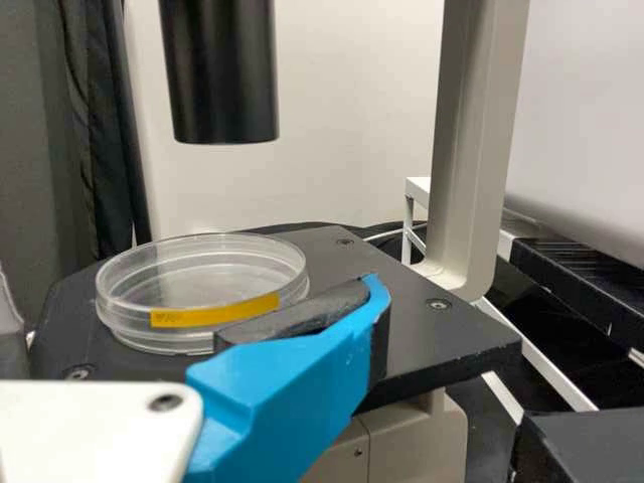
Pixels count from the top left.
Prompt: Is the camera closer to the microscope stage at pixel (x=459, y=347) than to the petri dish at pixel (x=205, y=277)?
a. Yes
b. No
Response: a

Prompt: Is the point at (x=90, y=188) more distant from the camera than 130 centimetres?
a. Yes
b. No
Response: b

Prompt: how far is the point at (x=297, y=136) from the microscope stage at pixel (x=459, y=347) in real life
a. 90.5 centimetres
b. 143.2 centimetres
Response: a

